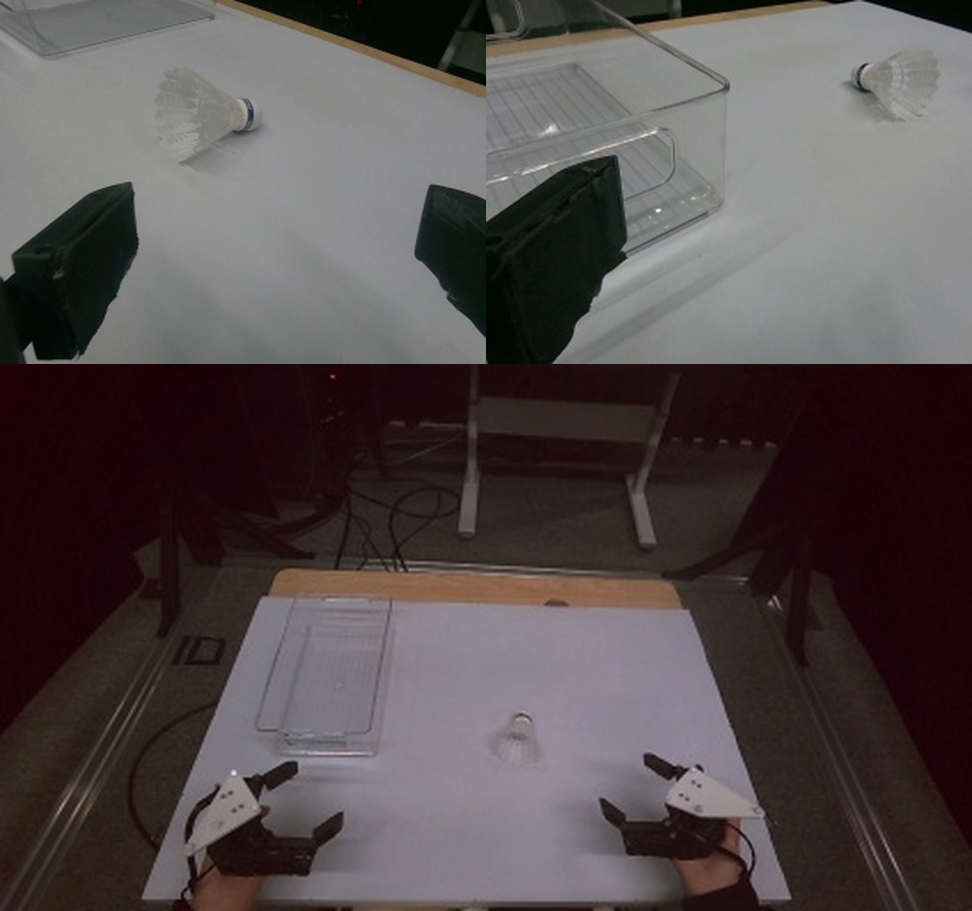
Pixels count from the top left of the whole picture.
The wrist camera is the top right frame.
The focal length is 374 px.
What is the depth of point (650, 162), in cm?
23.7
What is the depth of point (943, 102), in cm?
37.2
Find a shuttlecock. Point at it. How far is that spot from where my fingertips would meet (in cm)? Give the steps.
Where the fingertips would meet: at (804, 182), depth ≈ 11.4 cm
Shuttlecock: at (897, 81), depth ≈ 33.0 cm
Forward = object depth − fingertip depth = 33.0 − 11.4 = 21.6 cm
Right of the fingertips ≈ 10.1 cm
Down from the fingertips ≈ -7.6 cm
Total distance = √(forward² + right² + down²) = √(21.6² + 10.1² + (-7.6)²) = 25.0 cm
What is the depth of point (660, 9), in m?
1.638
